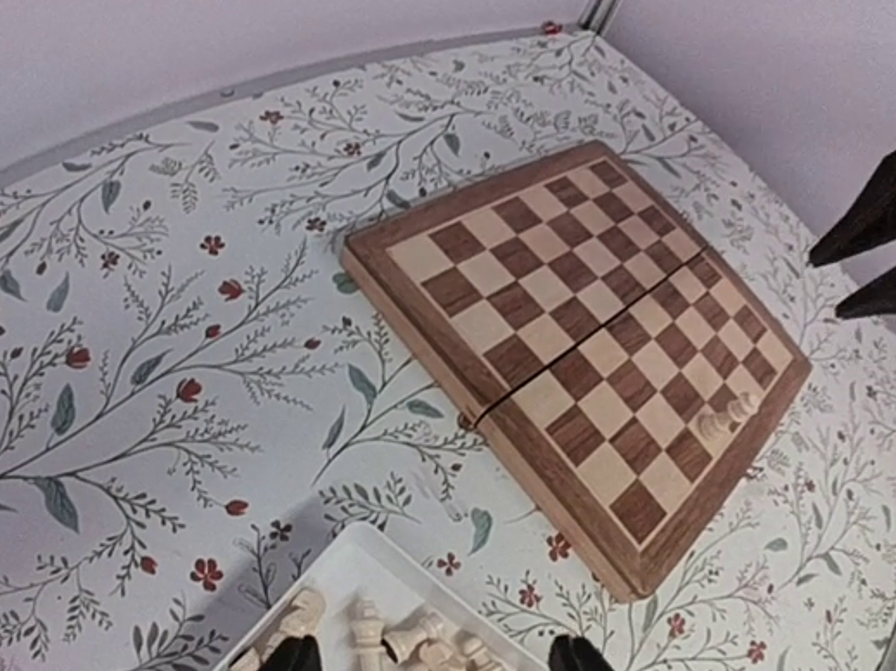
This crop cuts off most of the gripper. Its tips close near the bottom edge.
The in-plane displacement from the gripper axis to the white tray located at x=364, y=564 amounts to 1.5 inches to the left and 5.3 inches down.
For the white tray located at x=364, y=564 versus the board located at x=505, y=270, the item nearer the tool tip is the white tray.
